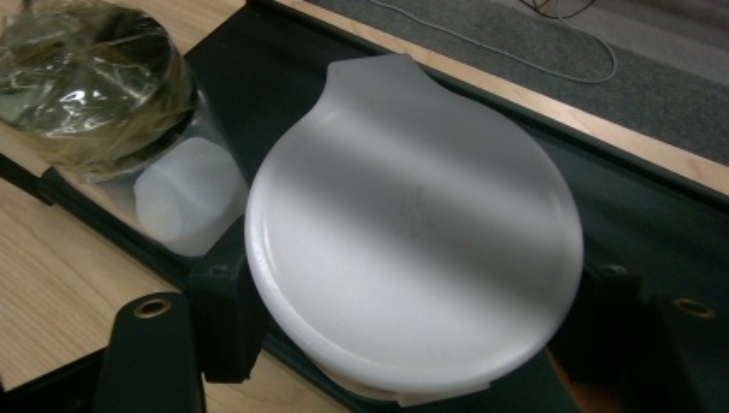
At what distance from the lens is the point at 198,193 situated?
6.02 inches

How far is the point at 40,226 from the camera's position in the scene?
216 mm

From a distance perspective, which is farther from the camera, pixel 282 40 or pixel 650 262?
pixel 282 40

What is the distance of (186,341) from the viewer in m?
0.057

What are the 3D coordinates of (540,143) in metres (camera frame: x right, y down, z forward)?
(0.110, -0.039, 0.232)

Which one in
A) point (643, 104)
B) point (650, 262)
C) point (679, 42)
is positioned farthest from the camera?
point (679, 42)

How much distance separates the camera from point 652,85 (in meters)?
1.186

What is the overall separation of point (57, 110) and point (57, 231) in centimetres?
14.9

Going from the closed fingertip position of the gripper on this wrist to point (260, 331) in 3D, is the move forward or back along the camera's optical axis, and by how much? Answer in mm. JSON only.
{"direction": "back", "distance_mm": 33}

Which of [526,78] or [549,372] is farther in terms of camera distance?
[526,78]

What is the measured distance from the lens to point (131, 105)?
0.108 meters

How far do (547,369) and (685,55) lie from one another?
156.7 centimetres

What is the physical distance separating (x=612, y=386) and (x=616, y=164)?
0.197 meters

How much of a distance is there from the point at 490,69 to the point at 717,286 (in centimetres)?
114.4

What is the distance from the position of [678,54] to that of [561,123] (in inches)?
57.15

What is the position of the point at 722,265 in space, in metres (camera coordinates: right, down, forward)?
(0.193, 0.032, 0.199)

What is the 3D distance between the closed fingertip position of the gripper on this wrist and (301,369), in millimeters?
97

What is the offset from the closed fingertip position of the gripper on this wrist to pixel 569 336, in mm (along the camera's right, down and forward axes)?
(32, 19, -40)

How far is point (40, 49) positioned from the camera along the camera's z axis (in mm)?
110

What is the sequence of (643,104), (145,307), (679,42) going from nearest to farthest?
(145,307) < (643,104) < (679,42)

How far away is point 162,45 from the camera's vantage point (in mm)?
117

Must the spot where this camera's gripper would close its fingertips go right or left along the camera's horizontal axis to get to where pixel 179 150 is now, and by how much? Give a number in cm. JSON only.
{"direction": "left", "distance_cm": 7.3}

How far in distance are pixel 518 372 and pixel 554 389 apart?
0.056 ft

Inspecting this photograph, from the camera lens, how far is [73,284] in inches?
7.89

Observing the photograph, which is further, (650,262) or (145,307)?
(650,262)

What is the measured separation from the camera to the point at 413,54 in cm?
27.6

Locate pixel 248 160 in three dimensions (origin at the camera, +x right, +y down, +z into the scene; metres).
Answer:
(-0.069, -0.027, 0.225)
